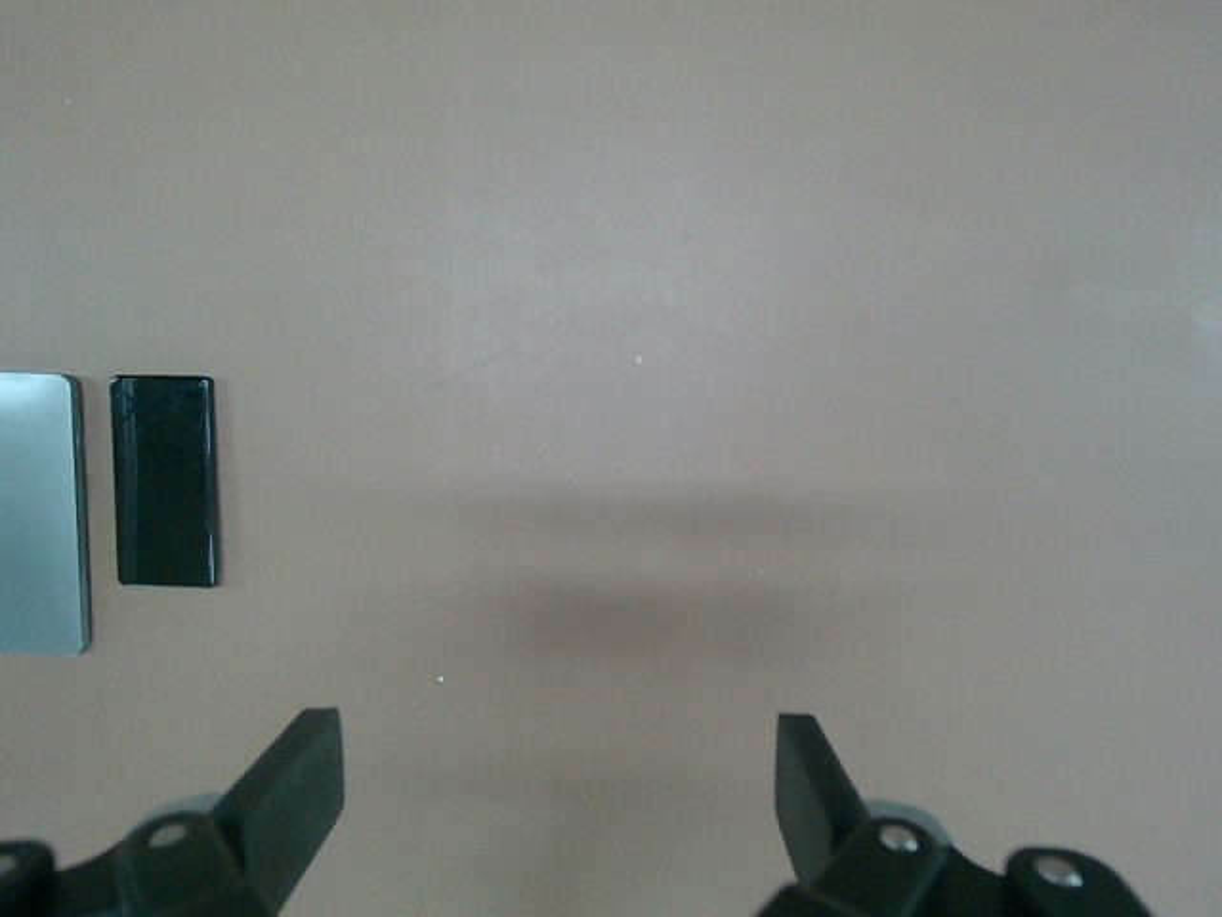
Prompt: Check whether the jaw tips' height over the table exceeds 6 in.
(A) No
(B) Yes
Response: B

